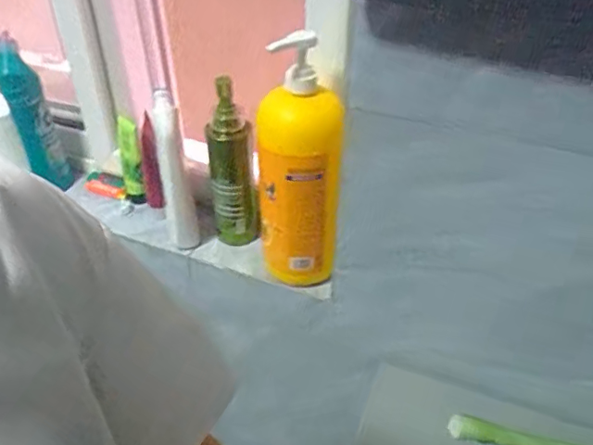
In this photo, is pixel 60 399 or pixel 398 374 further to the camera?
pixel 398 374

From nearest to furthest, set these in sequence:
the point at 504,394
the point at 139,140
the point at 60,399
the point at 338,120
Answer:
the point at 60,399 < the point at 338,120 < the point at 504,394 < the point at 139,140

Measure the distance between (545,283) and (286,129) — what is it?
0.989 ft

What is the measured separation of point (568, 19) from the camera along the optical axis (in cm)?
26.8

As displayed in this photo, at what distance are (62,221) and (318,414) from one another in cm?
66.5

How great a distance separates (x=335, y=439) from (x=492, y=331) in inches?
14.16

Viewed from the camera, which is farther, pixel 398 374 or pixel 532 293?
pixel 398 374

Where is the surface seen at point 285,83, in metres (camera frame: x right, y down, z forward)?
(-0.011, -0.142, 0.537)

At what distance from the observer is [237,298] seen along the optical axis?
74.6 centimetres

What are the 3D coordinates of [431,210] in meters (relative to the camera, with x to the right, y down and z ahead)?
(0.133, -0.011, 0.517)

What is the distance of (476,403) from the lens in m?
0.671

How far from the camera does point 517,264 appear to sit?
506mm

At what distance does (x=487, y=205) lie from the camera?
487 millimetres

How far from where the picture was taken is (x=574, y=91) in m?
0.370

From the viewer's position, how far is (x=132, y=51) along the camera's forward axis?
72.4cm

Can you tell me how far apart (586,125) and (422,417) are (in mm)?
484

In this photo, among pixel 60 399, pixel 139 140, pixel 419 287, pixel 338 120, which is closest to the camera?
pixel 60 399

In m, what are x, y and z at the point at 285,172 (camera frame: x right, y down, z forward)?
(-0.012, -0.054, 0.567)

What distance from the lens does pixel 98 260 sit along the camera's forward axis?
0.261m

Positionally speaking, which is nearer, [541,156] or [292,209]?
[541,156]

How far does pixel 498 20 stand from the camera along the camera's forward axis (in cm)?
30.1

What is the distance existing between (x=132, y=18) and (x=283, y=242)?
37.8 centimetres

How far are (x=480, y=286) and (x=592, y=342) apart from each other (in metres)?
0.128
